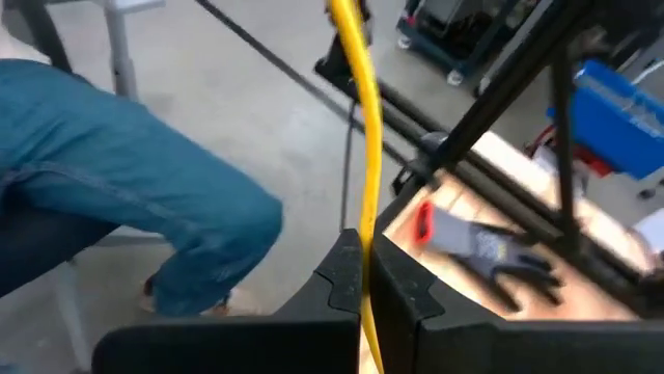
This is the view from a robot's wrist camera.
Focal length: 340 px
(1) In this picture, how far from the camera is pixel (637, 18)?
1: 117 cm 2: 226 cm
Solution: 2
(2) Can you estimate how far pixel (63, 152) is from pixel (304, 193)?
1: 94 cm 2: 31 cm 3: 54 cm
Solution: 1
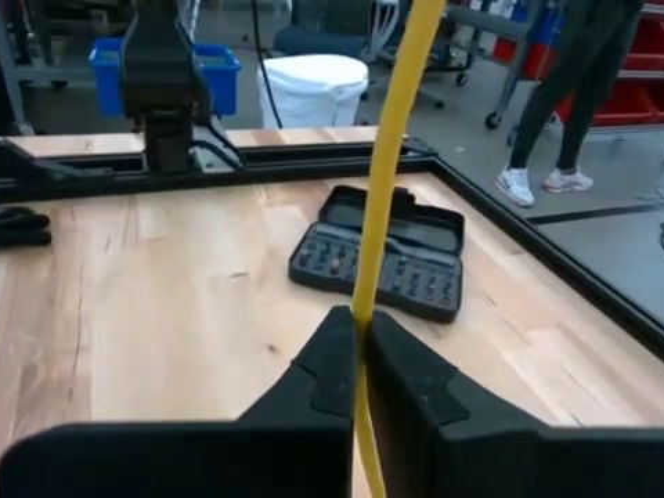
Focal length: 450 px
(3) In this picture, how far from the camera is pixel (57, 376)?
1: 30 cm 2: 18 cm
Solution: 1
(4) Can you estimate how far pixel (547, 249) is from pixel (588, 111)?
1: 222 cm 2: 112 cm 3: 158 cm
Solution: 1
